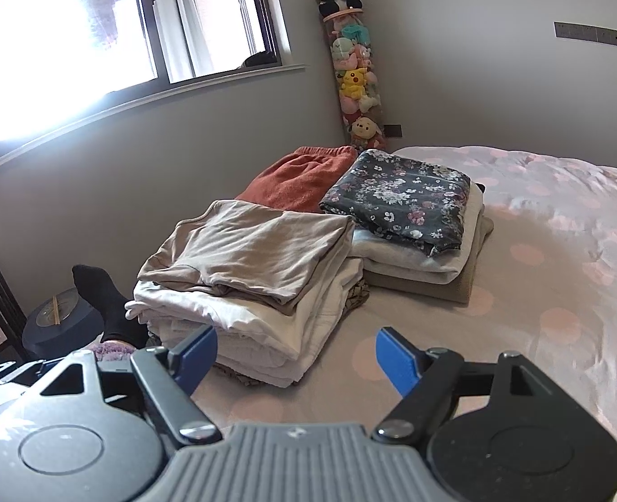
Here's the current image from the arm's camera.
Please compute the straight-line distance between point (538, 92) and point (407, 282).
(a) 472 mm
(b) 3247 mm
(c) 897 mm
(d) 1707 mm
(d)

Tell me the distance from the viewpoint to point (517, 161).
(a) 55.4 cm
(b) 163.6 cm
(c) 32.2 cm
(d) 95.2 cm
(d)

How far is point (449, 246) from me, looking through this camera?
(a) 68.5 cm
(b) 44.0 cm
(b)

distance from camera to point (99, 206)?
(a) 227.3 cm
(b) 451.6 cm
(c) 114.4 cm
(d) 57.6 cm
(c)

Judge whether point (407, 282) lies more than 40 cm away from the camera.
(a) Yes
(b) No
(a)

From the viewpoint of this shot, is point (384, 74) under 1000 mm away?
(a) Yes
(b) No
(b)

